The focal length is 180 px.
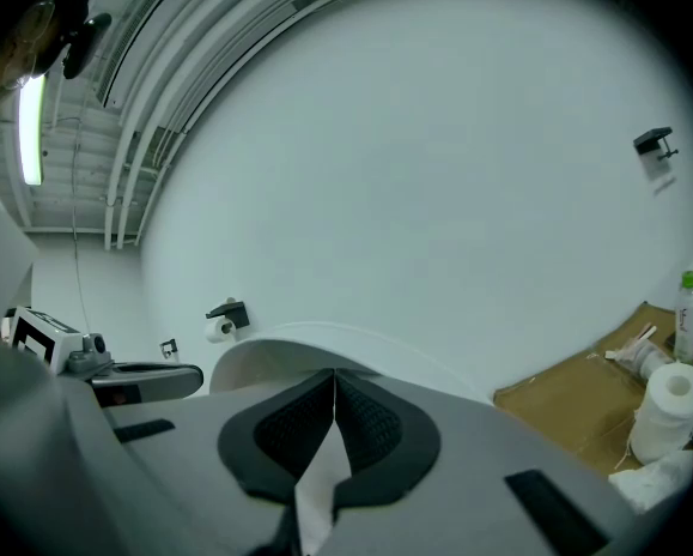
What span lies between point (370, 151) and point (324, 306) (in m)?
0.44

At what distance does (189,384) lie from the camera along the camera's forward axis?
11.8 cm

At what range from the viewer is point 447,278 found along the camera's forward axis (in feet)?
1.23

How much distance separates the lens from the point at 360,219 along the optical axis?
44.4 centimetres

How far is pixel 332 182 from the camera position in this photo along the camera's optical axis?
0.47 m

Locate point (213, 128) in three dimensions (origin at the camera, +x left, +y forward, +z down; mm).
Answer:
(786, 736, -912)

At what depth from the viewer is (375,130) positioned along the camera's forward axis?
411 mm

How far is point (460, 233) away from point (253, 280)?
0.65m

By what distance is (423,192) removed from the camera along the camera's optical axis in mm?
383

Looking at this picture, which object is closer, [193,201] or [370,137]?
[370,137]

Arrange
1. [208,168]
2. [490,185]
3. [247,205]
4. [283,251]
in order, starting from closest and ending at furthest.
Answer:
[490,185] < [283,251] < [247,205] < [208,168]

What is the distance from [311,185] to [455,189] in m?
0.38

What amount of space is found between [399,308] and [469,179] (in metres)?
0.34

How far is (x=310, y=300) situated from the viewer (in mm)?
513

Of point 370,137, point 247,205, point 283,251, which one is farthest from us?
point 247,205

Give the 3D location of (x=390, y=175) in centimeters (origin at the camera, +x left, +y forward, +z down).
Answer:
(-11.2, 40.7, -25.3)

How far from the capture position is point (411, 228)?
40.0 cm

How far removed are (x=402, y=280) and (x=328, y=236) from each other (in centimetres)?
22.6

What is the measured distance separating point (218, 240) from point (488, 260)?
3.149 ft

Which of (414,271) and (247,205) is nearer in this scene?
(414,271)

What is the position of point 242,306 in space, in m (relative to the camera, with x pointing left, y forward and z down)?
(0.403, 0.630, 0.110)

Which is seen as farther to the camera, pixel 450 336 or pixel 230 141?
pixel 230 141

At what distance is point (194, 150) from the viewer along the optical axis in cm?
83.0
